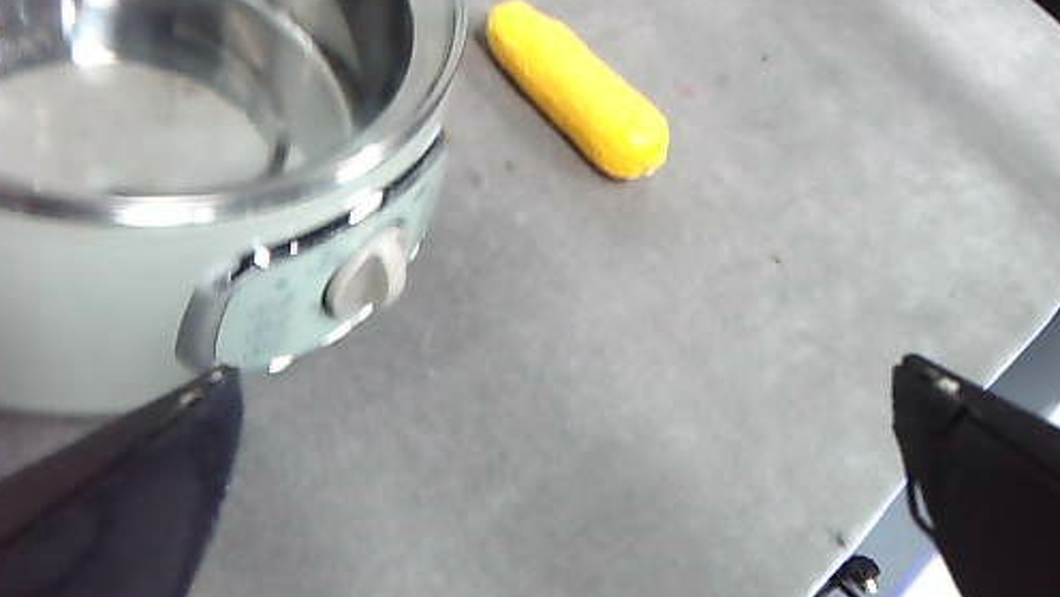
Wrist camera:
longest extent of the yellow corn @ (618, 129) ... 137 millimetres
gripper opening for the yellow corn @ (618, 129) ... 45 millimetres
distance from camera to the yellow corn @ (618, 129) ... 532 millimetres
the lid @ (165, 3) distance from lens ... 433 millimetres
